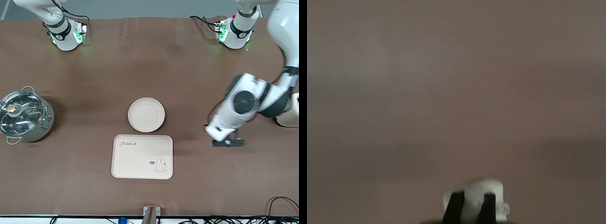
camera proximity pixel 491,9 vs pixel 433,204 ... pixel 491,9
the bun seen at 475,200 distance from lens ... 15 centimetres
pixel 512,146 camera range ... 29 centimetres
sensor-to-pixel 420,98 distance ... 30 centimetres
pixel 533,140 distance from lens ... 29 centimetres
